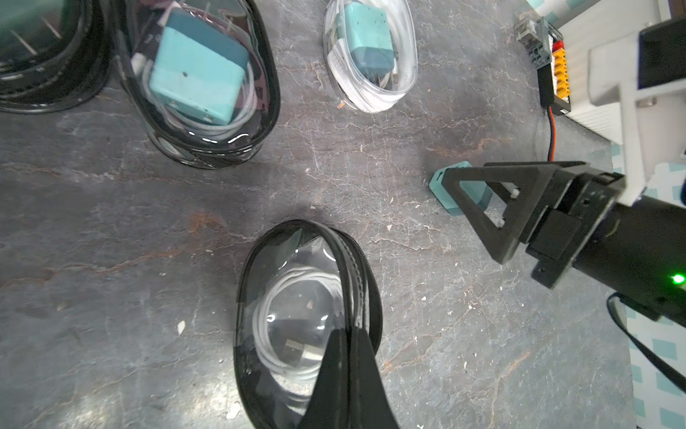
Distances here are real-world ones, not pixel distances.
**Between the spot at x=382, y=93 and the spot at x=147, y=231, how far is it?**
approx. 18.5 centimeters

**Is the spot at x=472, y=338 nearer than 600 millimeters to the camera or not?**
yes

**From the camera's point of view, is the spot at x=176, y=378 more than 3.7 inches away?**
yes

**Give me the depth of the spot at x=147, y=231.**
approx. 13.8 centimeters

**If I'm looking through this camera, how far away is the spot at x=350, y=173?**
approx. 21.0 centimeters

